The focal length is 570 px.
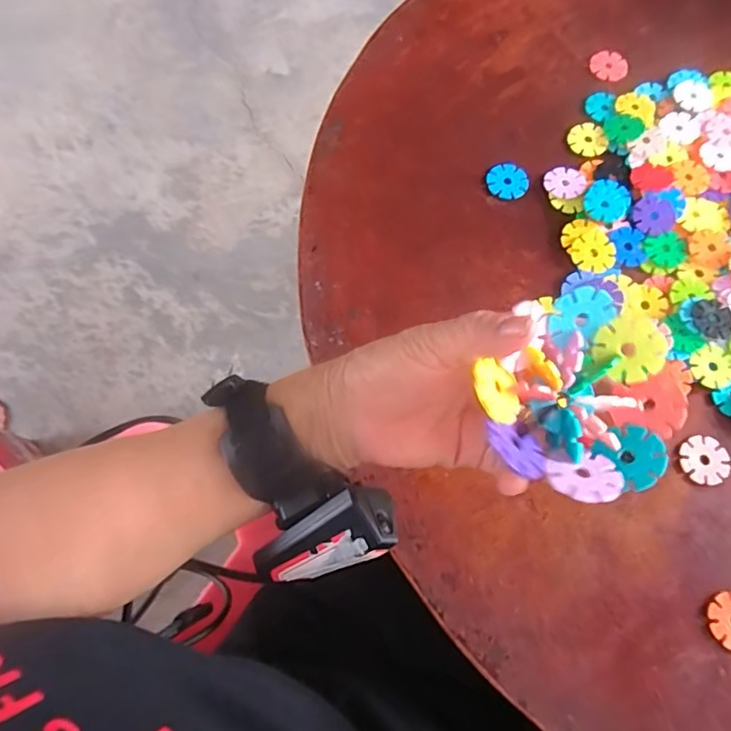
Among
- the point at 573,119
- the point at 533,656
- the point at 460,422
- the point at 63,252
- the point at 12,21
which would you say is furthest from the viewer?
the point at 12,21

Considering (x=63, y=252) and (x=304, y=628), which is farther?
(x=63, y=252)

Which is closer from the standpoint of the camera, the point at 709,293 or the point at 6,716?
the point at 6,716

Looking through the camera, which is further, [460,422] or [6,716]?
[460,422]

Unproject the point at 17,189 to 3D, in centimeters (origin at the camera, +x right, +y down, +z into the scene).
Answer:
(-63.4, -32.3, 107.8)

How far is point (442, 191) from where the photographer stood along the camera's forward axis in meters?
0.436

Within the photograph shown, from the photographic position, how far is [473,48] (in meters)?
0.487

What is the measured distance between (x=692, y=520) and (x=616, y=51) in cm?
39.2

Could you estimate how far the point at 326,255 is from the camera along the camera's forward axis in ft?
1.385

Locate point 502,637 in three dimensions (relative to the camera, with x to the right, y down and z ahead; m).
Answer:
(0.081, 0.159, 0.329)

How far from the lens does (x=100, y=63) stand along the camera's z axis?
1.188 metres

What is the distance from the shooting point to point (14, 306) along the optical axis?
3.277 ft

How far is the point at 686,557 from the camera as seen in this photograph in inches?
13.47

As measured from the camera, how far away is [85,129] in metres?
1.092

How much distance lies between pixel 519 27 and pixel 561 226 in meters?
0.211

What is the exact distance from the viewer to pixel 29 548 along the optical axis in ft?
0.858

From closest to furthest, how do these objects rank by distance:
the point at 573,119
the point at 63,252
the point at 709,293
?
the point at 709,293, the point at 573,119, the point at 63,252

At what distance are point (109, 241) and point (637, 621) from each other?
3.340ft

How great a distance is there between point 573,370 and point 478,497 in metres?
0.132

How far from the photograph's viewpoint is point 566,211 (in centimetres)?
42.6

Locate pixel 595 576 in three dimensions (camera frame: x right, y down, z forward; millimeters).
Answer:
(142, 129, 342)

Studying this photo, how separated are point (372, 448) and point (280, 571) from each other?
2.92 inches

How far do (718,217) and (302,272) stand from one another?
1.048ft
